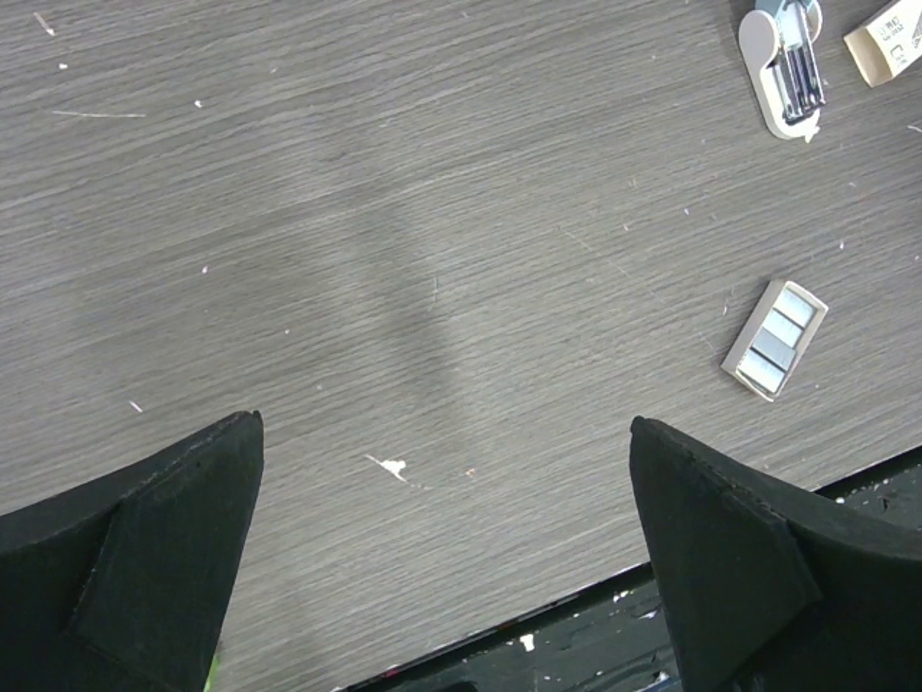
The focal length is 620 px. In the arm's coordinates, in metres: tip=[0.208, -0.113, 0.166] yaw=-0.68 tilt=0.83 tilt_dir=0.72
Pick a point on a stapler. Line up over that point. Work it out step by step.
Stapler: at (780, 61)
Where the gripper would land: (390, 370)
Error right in the image ≈ 0.190 m
Error up in the image ≈ 0.150 m
Image right, in the arm's axes = (cos(yaw), sin(yaw)) = (cos(-0.68), sin(-0.68)) = (0.778, -0.629)
Image up, in the arm's axes = (-sin(yaw), cos(yaw)) = (0.629, 0.778)
Move = error right · image right + error up · image up = 0.190 · (0.778, -0.629) + 0.150 · (0.629, 0.778) = (0.242, -0.003) m
Target = tip + move = (0.208, -0.113) + (0.242, -0.003) = (0.450, -0.116) m
Length of the move = √(0.242² + (-0.003)²) = 0.242 m
Lined up before moving (within 0.02 m)? 0.242 ≥ 0.02, so no
